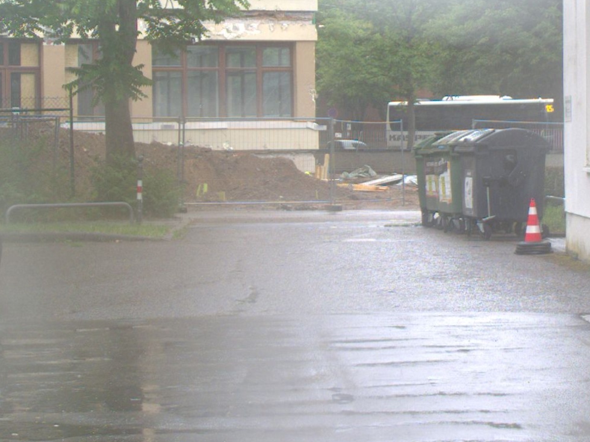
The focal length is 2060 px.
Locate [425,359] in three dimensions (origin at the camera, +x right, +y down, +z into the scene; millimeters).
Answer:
(889, 939, 14055)

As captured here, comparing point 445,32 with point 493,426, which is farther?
point 445,32

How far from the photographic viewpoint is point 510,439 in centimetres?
1056

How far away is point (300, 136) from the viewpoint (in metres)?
66.3

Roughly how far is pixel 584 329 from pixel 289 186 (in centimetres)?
3815

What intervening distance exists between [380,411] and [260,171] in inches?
1665

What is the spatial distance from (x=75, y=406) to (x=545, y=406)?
9.08ft

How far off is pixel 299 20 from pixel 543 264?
4467cm

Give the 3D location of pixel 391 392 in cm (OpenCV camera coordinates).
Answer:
(57, 102, 1235)

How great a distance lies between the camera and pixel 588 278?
66.7 feet

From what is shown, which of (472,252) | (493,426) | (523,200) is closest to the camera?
(493,426)

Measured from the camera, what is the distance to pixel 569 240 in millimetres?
27047

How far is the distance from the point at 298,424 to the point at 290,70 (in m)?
55.2

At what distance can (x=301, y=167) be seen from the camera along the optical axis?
54501 mm

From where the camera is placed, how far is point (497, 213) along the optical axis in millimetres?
26758

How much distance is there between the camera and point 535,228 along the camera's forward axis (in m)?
27.8

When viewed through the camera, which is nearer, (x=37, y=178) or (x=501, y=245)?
(x=501, y=245)

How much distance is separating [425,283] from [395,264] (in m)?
2.50

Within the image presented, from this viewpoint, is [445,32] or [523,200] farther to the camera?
[445,32]

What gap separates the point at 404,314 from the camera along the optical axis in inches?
667

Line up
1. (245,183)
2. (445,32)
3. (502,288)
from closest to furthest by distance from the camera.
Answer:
(502,288) < (245,183) < (445,32)

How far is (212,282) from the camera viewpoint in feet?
66.9

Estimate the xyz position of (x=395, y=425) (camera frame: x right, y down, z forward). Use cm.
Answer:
(54, 110, 1122)
